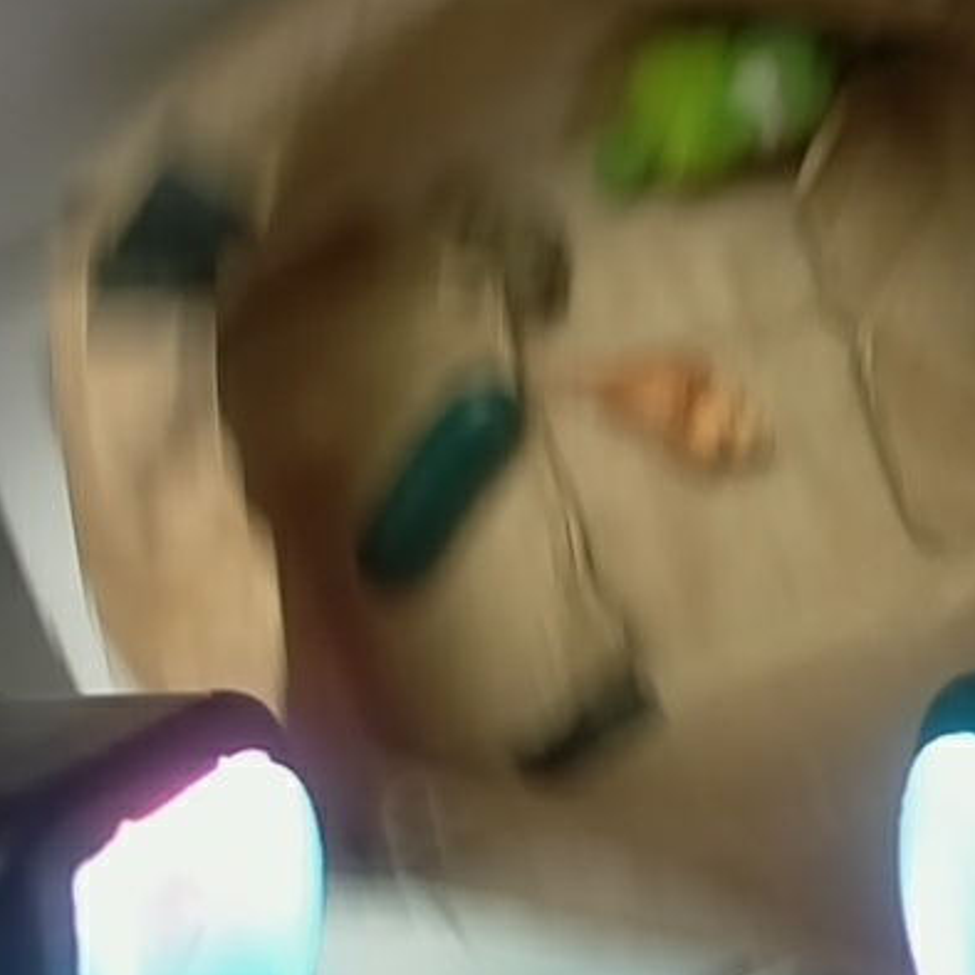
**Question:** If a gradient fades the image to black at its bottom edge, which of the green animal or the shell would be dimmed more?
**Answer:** the shell

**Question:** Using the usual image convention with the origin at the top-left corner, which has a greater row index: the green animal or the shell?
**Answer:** the shell

